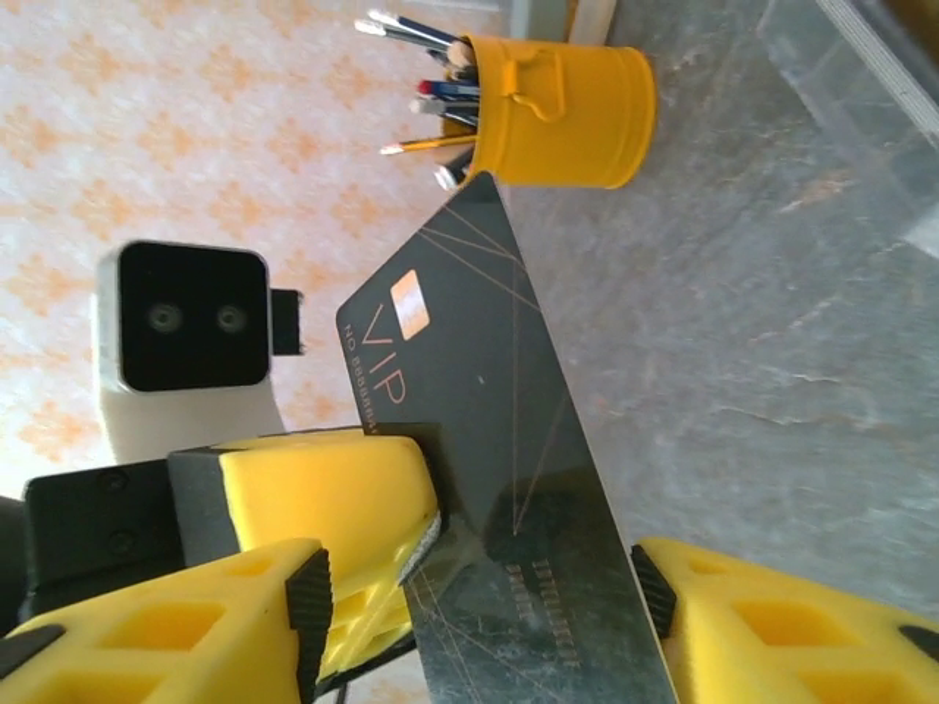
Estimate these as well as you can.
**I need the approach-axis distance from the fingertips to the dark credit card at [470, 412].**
The dark credit card at [470, 412] is 1.3 cm ahead.

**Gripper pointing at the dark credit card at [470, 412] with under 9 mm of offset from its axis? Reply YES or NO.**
NO

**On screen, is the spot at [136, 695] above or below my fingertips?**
The spot at [136, 695] appears below the fingertips in the photo.

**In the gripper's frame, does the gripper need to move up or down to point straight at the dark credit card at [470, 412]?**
In the gripper's own frame, the vertical direction toward the dark credit card at [470, 412] is up.

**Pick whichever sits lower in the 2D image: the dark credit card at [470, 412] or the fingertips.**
In the 2D image, the fingertips appear lower than the dark credit card at [470, 412].

